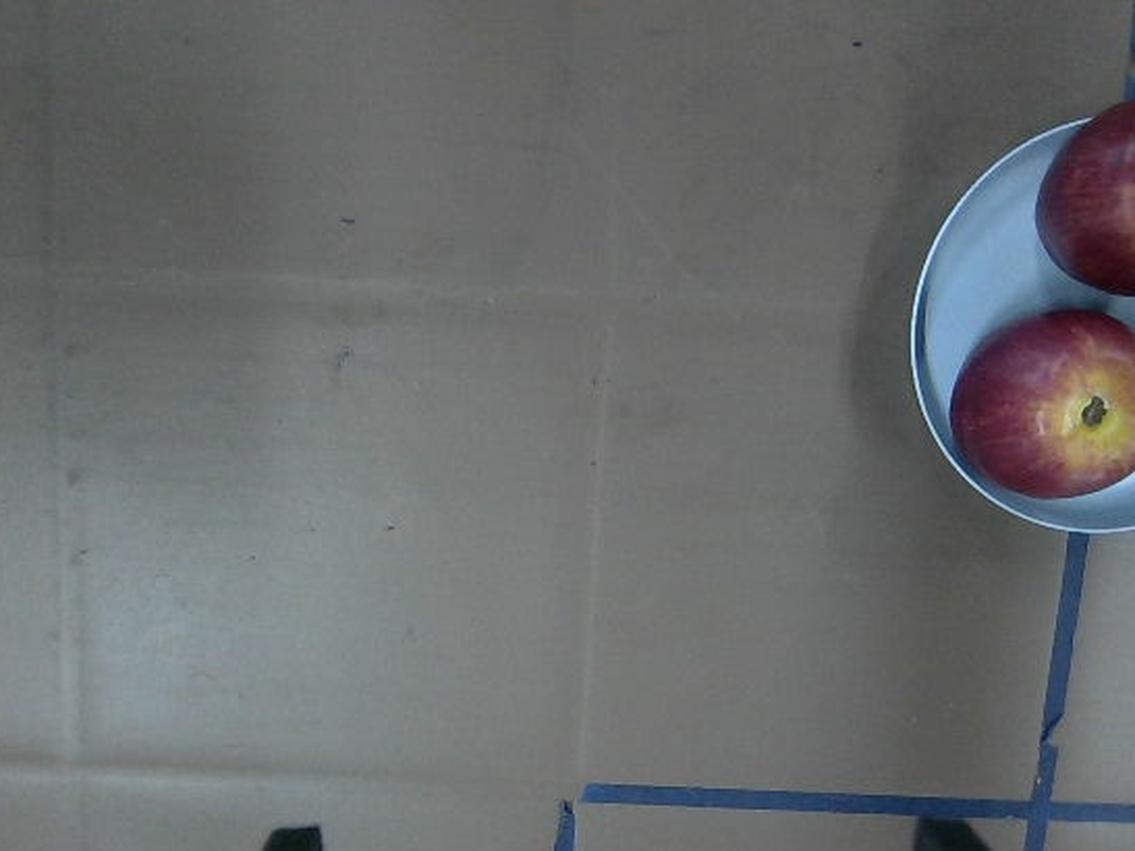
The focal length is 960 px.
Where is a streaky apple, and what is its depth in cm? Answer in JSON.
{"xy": [1057, 409], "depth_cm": 38.3}
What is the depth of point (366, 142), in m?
0.43
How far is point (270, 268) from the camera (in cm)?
43.6
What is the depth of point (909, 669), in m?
0.47
